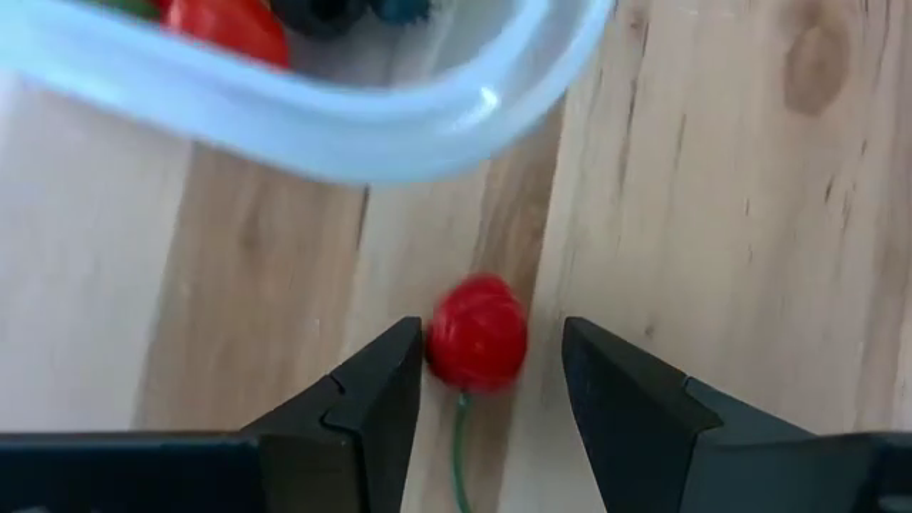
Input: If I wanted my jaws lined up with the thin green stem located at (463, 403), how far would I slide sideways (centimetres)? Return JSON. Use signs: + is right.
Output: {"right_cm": -0.9}
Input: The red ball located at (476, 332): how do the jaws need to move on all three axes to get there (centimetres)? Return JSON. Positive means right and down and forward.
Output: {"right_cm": -0.6, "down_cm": -0.5, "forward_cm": -0.5}
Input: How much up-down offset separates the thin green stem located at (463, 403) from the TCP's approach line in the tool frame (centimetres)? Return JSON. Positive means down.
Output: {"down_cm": 1.5}
